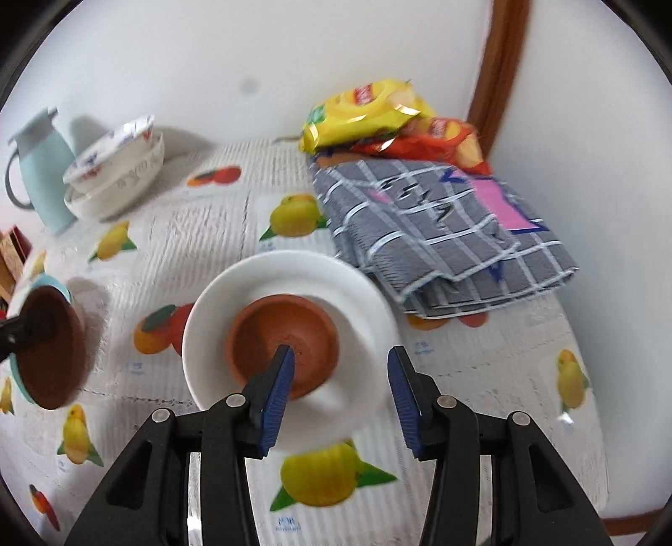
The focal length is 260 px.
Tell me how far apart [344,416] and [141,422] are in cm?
16.6

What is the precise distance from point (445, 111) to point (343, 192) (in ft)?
1.301

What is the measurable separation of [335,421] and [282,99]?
46.0cm

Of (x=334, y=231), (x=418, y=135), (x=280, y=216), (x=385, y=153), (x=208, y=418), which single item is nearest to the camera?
(x=208, y=418)

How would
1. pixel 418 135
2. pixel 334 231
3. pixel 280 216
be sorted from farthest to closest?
pixel 418 135
pixel 280 216
pixel 334 231

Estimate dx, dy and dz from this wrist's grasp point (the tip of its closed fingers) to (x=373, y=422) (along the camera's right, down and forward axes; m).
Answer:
(0.021, 0.058, 0.033)

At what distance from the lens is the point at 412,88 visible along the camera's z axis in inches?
10.43

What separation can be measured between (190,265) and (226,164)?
0.199 m

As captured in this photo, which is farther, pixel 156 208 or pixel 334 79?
pixel 334 79

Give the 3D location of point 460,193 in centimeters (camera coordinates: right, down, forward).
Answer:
(13.3, -10.3, 25.3)

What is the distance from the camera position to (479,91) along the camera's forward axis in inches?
13.91

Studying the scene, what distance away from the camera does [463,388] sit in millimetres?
175

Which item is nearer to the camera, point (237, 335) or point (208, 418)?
point (208, 418)

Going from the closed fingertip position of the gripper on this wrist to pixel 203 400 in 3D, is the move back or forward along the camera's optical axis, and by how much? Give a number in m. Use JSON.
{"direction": "back", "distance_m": 0.018}

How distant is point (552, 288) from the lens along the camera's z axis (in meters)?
0.210

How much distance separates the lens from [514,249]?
0.224m

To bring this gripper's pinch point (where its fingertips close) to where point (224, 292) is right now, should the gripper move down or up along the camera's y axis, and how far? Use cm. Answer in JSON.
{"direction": "up", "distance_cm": 3.3}

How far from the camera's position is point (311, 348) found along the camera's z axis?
0.151 m

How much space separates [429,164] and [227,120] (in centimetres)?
34.6

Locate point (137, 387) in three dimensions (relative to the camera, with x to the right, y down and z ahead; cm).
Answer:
(-17.0, 8.4, 15.3)

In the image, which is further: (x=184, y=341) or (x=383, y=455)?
(x=383, y=455)

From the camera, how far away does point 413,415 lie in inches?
2.97

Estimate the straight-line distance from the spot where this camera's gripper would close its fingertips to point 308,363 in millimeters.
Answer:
28

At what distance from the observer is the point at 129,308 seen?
0.628 feet

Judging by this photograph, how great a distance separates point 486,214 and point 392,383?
0.751 ft

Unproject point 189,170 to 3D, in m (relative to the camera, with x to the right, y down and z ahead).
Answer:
(-0.240, -0.183, 0.328)

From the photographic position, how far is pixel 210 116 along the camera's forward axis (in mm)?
336
